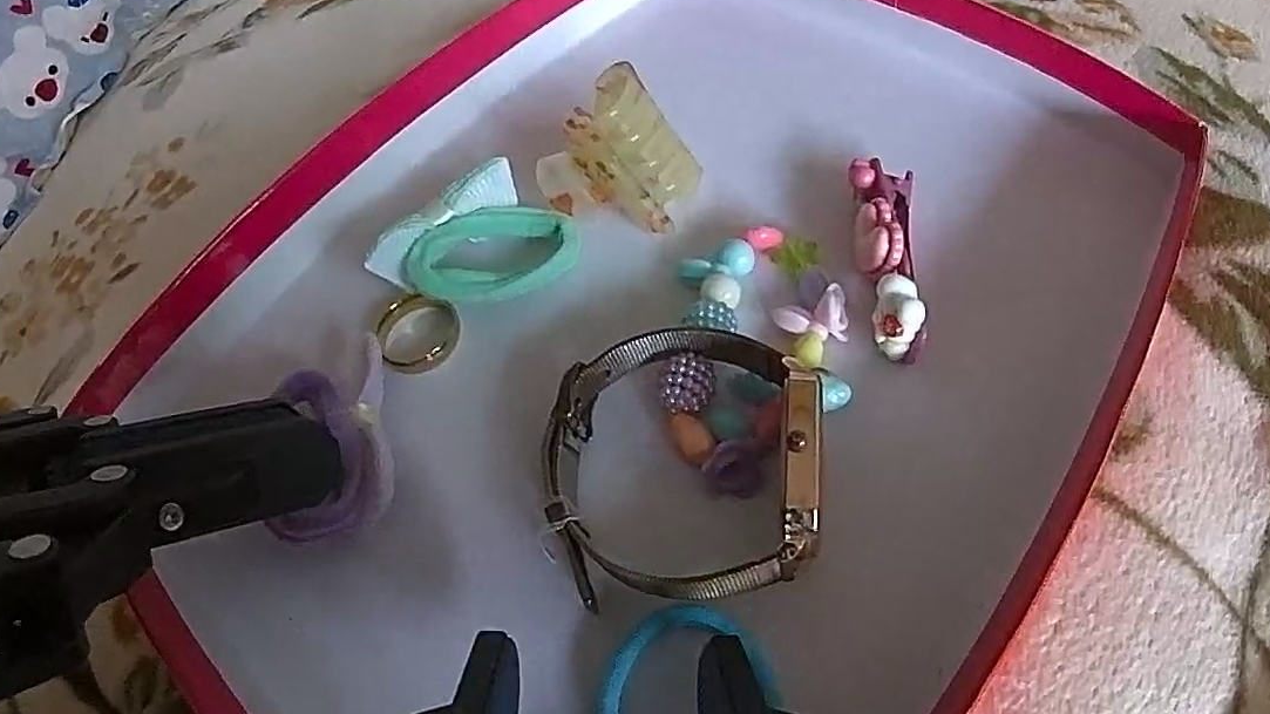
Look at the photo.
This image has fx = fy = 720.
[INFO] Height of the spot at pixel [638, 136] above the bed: 3 cm
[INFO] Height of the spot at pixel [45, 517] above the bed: 9 cm
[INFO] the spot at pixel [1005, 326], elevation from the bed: 0 cm
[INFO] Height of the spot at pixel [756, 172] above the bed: 0 cm
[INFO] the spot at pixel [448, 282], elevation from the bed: 2 cm
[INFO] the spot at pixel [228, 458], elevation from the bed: 6 cm
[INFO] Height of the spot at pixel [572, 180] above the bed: 2 cm
